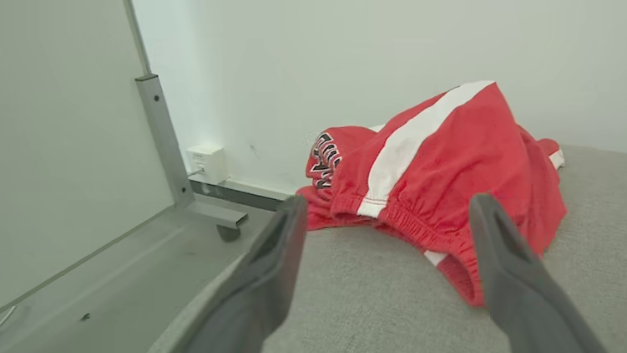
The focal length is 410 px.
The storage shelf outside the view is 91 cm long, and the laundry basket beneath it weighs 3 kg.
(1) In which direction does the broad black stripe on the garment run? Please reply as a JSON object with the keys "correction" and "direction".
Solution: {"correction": "The broad stripe on the garment is white, not black.", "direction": "It runs diagonally, from the upper right towards the lower left."}
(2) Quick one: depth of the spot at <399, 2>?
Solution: About 719 millimetres
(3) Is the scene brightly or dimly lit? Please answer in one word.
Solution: Brightly
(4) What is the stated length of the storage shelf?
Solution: The storage shelf is stated to be 91 cm long.
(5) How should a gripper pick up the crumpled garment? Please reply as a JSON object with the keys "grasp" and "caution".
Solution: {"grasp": "Pinch a raised fold of the fabric between the fingers and lift slowly.", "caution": "Avoid pressing the fingers hard into the surface beneath or snagging the fabric."}
